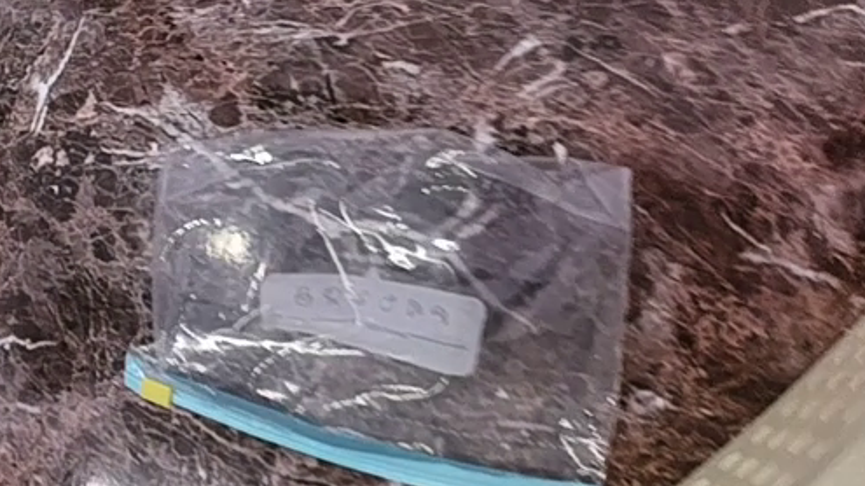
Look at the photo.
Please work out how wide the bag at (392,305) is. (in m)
roughly 0.135 metres
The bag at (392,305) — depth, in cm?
Somewhere near 21.9 centimetres.
